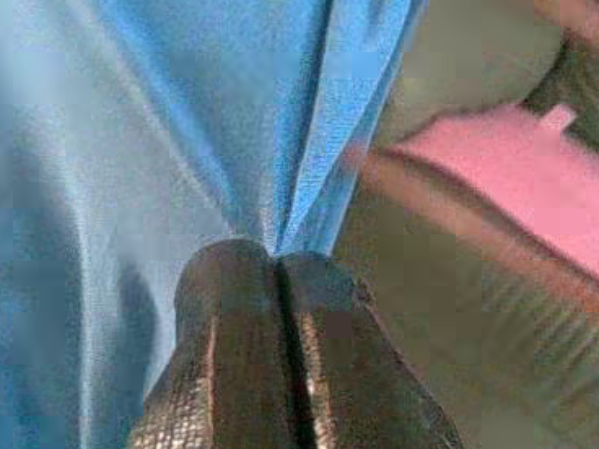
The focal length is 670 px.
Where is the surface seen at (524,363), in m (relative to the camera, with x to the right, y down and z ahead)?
(0.278, 0.174, 0.851)

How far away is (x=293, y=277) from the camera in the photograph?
85mm

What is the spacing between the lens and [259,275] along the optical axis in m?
0.083

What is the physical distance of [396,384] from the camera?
0.066 metres

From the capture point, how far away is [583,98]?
1.191 metres

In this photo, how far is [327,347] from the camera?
69 millimetres

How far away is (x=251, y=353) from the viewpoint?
67mm

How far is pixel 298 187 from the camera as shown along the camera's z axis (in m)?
0.104

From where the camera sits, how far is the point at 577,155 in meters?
1.079

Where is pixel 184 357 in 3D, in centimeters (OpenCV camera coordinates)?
(-1.2, 1.4, 6.9)

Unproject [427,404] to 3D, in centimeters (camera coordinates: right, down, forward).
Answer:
(1.3, 1.8, 6.7)

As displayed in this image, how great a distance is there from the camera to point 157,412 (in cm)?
6.4
